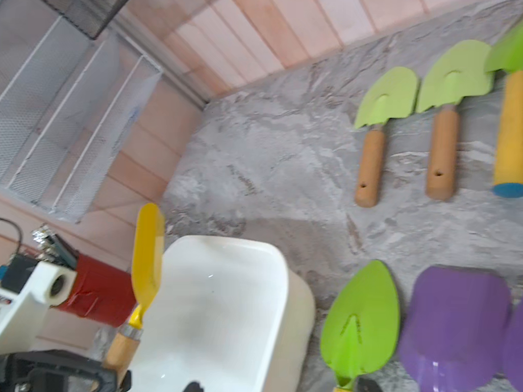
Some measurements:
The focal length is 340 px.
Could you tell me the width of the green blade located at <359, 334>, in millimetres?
~79 mm
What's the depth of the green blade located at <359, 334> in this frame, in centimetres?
~28.2 cm
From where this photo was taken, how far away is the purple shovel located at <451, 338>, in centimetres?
~23.9 cm
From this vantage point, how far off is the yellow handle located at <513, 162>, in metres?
~0.263 m
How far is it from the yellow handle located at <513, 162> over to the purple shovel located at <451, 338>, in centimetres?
~13.4 cm
